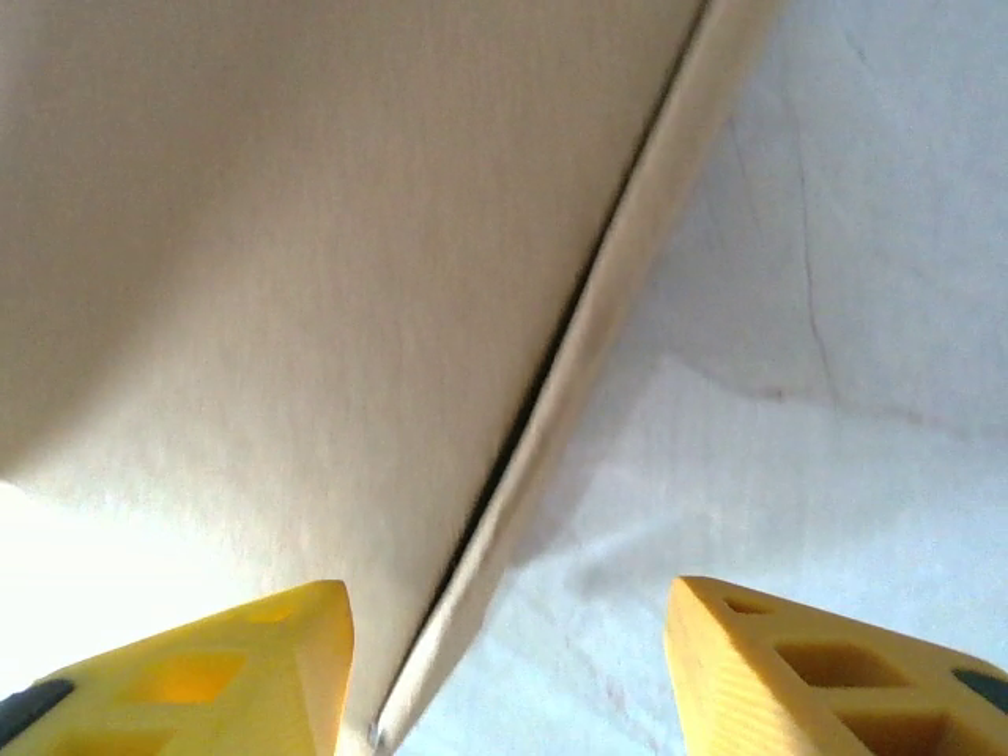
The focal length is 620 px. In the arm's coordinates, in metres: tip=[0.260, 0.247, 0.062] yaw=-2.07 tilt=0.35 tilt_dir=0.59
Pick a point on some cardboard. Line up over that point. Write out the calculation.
Cardboard: pixel (331, 244)
Where the gripper would land: (578, 465)
Offset right in the image ≈ -0.042 m
Offset up in the image ≈ 0.052 m
Image right, in the arm's axes = (cos(yaw), sin(yaw)) = (cos(-2.07), sin(-2.07)) = (-0.479, -0.878)
Image up, in the arm's axes = (-sin(yaw), cos(yaw)) = (0.878, -0.479)
Move = offset right · image right + offset up · image up = -0.042 · (-0.479, -0.878) + 0.052 · (0.878, -0.479) = (0.066, 0.012) m
Target = tip + move = (0.260, 0.247) + (0.066, 0.012) = (0.326, 0.259) m
Distance to move = √(0.066² + 0.012²) = 0.067 m
Lined up before the move (within 0.02 m)? 0.067 ≥ 0.02, so no
